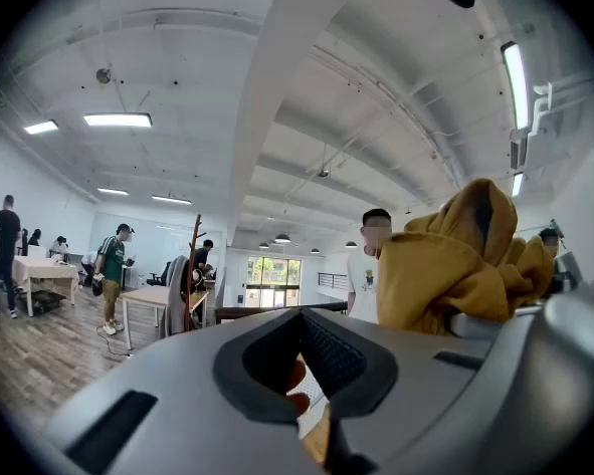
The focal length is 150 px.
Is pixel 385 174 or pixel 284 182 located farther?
pixel 284 182

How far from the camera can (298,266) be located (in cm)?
641.5

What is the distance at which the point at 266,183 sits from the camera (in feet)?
12.504

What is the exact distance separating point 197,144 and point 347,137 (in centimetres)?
272.5

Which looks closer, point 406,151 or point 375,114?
point 375,114

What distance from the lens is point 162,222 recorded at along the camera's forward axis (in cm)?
370.2

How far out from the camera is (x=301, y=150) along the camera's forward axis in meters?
2.689

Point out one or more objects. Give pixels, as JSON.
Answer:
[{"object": "garment", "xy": [450, 274]}]

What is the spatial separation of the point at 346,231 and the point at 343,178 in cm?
318.0

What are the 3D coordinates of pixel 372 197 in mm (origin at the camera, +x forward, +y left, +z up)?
(4303, -2328, 1246)

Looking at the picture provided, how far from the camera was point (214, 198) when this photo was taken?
4.261 metres

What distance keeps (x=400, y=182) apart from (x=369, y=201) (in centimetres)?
123.2

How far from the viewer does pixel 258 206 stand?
15.392 feet

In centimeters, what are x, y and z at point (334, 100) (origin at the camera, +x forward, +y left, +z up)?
(157.6, -49.2, 183.0)

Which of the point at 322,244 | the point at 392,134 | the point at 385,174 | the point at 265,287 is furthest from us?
the point at 322,244

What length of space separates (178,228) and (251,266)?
10.026ft

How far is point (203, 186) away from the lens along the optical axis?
3629mm

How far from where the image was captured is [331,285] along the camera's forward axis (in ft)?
20.393
